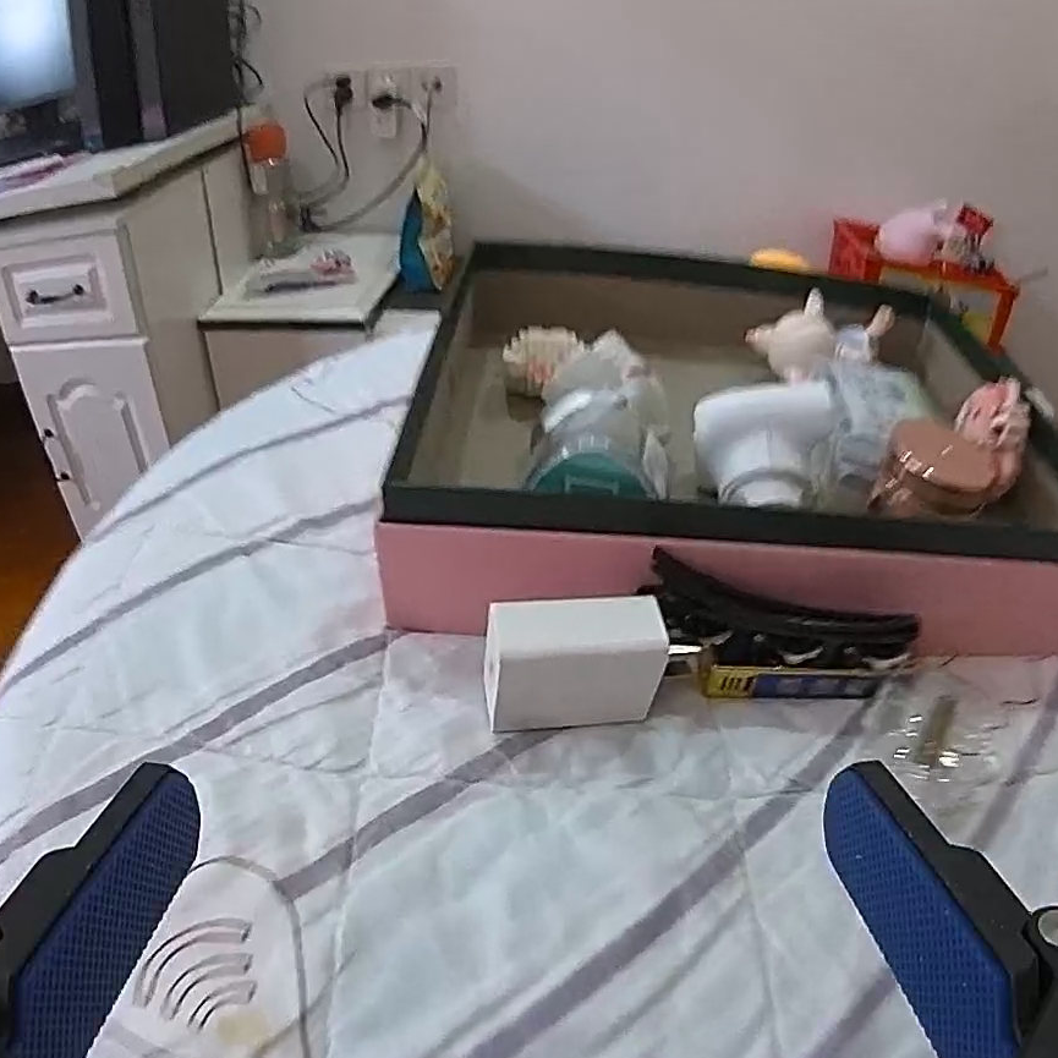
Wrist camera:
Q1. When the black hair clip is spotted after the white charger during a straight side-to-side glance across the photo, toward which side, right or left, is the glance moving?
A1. right

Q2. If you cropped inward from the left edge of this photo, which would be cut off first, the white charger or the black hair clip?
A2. the white charger

